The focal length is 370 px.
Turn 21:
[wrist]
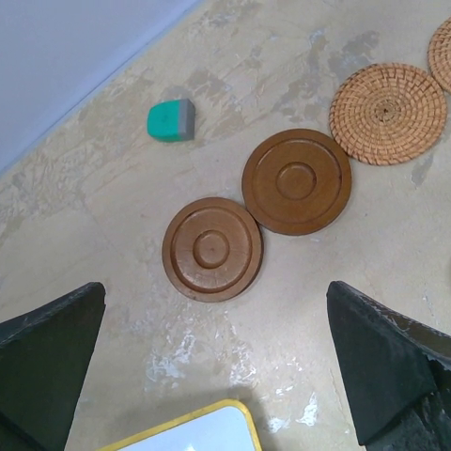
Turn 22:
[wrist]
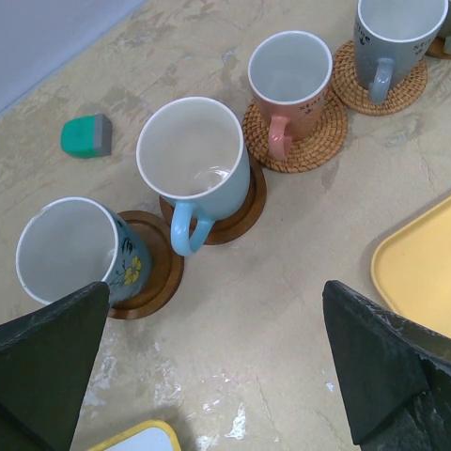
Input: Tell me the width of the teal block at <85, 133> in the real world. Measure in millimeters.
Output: 57 millimeters
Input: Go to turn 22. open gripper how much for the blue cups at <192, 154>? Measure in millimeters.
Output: 74 millimeters
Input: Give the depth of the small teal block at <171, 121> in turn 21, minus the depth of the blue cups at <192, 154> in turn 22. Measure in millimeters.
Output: 77 millimeters
